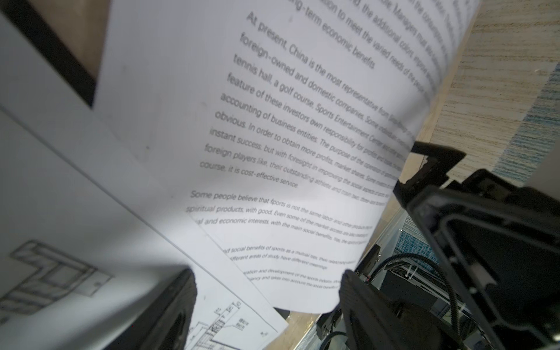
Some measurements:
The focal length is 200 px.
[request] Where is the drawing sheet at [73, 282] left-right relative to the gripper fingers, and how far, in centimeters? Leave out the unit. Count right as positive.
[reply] -5.4
